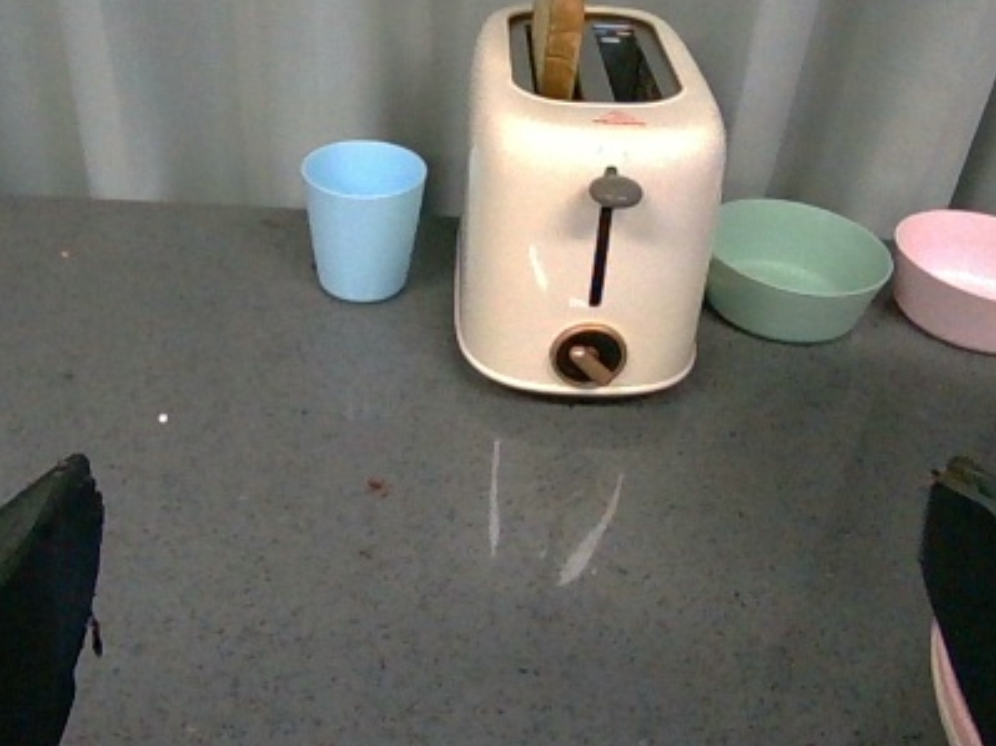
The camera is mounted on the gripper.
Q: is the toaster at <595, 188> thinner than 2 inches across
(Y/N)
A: N
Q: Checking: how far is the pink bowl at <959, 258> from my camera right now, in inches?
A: 27.6 inches
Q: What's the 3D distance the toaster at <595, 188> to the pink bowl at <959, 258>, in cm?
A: 38.2 centimeters
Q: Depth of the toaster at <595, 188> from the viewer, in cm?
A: 46.7 centimeters
